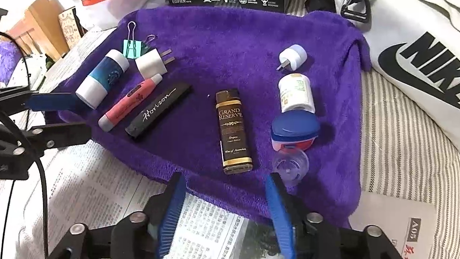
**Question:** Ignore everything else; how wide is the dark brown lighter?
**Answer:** The real-world width of the dark brown lighter is close to 2.0 centimeters.

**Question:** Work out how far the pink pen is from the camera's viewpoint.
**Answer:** From where the picture was taken, the pink pen is about 21.1 centimeters away.

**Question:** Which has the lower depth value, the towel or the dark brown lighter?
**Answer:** Between the dark brown lighter and the towel, the nearer to the camera turns out to be the dark brown lighter.

